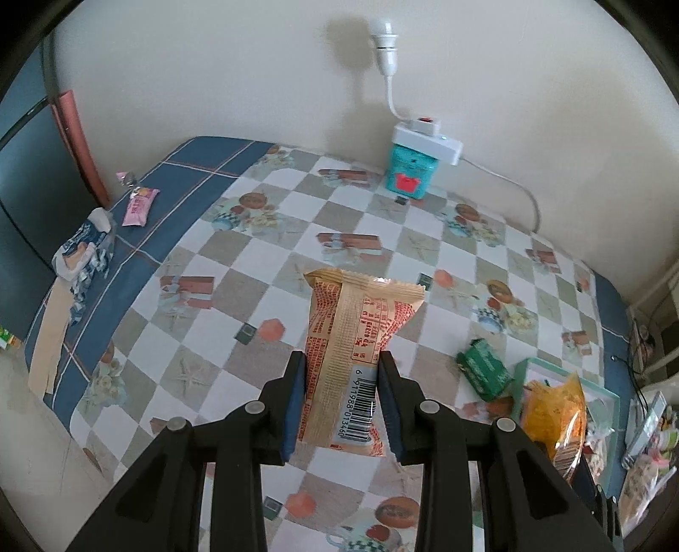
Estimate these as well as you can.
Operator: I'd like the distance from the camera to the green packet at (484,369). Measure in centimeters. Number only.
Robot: 26.2
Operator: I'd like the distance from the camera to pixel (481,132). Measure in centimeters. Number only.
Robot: 34.2
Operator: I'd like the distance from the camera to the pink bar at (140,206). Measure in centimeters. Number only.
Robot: 35.5
